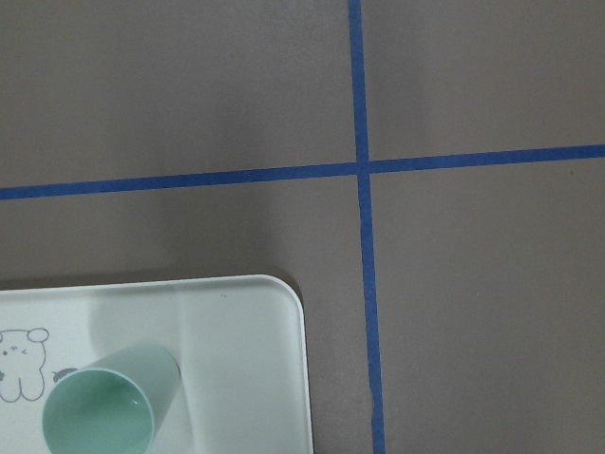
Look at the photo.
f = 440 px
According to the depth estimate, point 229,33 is 13.9 inches from the camera.
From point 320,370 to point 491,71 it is 10.9 inches.
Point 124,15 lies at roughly 14.0 inches from the camera.
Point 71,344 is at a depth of 14.6 inches.
